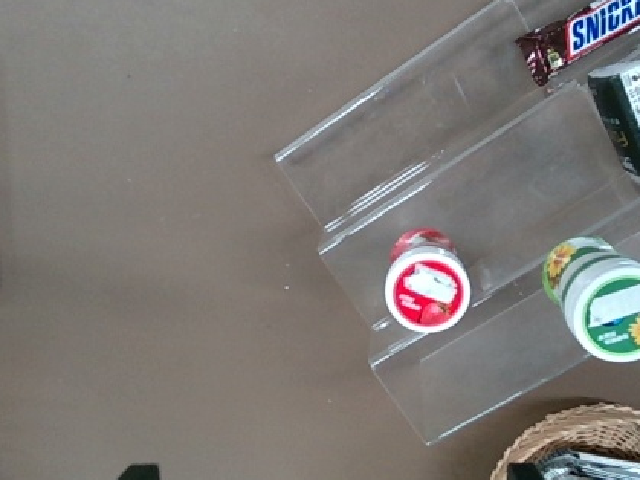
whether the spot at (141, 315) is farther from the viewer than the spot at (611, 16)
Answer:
yes
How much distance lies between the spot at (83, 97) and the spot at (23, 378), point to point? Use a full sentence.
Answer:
The vector from the spot at (83, 97) to the spot at (23, 378) has a length of 11.7 inches.
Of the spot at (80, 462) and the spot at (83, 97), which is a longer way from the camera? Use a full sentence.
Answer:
Looking at the spot at (80, 462) and the spot at (83, 97), the one further back is the spot at (80, 462).
